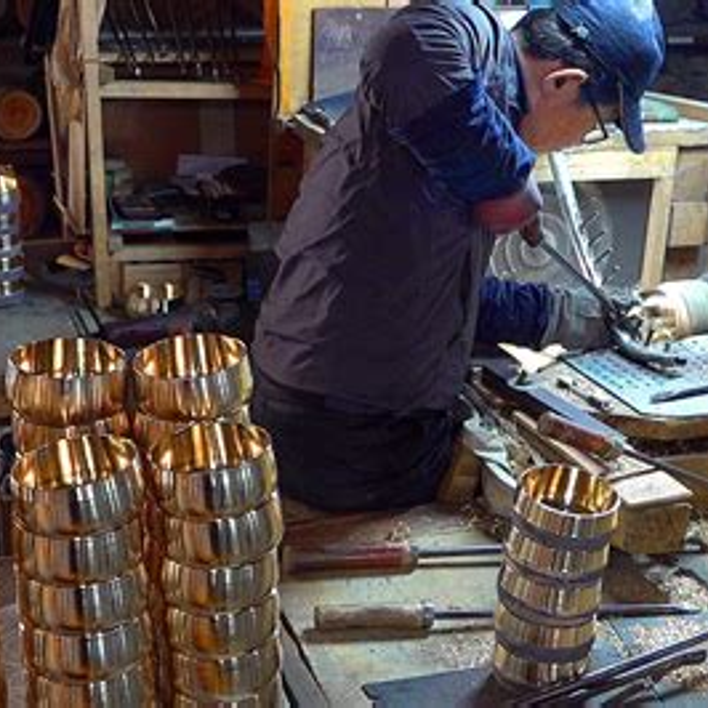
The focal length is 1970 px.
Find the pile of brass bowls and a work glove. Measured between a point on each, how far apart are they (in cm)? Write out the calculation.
Pile of brass bowls: at (552, 576), depth ≈ 216.5 cm
Work glove: at (576, 320), depth ≈ 293.2 cm
Gap across the image ≈ 32.0 cm
Depth gap = 293.2 - 216.5 = 76.7 cm
Distance = √(gap across the image² + depth gap²) = √(32.0² + 76.7²) = 83.1 cm
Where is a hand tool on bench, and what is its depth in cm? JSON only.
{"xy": [432, 616], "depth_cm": 238.4}
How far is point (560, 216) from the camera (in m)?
3.23
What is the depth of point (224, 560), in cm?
203.5
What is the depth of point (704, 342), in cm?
291.0
